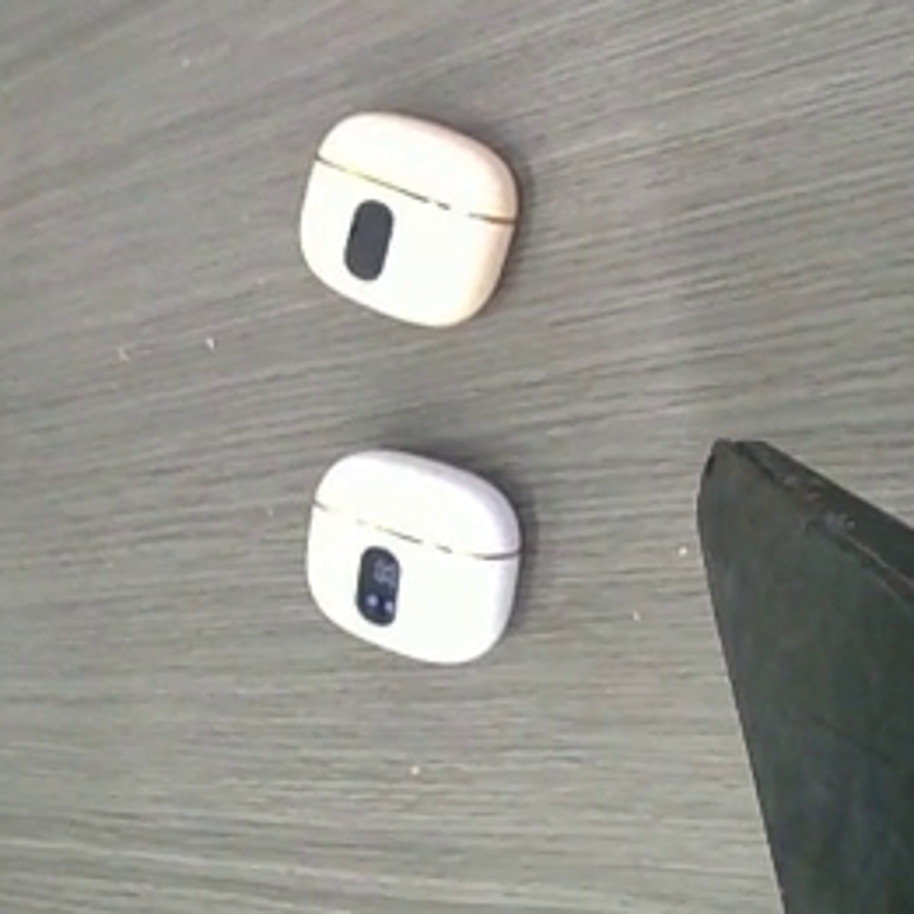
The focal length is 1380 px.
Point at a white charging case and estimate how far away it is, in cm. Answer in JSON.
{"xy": [414, 541], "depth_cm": 30.8}
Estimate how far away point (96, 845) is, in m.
0.406
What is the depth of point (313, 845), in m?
0.356
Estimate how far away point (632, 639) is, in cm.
30.1
